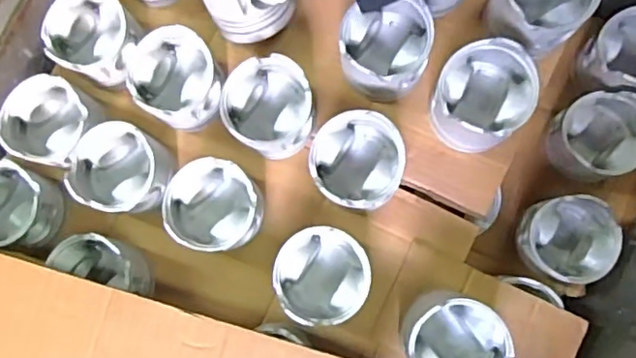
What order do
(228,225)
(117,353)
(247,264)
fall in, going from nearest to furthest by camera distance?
(117,353)
(228,225)
(247,264)

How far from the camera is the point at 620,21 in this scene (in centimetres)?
67.7

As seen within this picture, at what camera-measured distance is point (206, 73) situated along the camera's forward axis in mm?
591

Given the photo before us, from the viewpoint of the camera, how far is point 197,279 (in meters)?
0.626

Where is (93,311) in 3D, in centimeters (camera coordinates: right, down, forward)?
(-20.6, 12.1, 51.2)

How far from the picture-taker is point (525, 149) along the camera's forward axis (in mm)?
721

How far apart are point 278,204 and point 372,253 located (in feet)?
0.376

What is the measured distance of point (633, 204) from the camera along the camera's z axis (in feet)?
2.231

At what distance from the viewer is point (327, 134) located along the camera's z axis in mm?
568

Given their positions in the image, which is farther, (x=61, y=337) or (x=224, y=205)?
(x=224, y=205)

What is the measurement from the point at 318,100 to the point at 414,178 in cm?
13.6

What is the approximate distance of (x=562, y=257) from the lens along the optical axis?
2.192 ft

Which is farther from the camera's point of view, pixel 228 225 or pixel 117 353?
pixel 228 225

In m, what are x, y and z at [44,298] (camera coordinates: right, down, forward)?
(-0.251, 0.109, 0.509)

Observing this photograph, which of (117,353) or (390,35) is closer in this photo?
(117,353)

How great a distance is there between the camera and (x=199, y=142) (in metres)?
0.645

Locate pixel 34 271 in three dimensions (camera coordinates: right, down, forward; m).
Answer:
(-0.260, 0.085, 0.510)

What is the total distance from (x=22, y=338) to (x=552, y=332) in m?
0.517

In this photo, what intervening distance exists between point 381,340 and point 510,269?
191 millimetres

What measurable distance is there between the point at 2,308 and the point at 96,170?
0.173m

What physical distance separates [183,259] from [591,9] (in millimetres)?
490

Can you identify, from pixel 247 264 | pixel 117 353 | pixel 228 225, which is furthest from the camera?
pixel 247 264

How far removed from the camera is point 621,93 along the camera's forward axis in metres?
0.643
